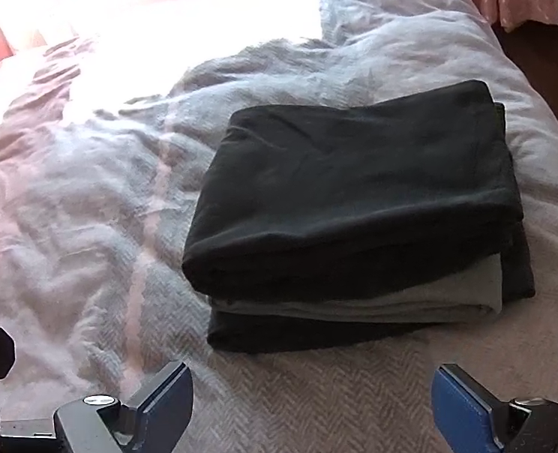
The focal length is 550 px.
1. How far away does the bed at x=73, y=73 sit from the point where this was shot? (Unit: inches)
45.8 in.
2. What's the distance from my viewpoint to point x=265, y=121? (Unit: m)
0.620 m.
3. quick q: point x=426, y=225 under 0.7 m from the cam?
Yes.
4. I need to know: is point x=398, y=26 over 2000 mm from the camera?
No.
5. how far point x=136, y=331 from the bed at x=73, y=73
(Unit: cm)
77.8 cm.
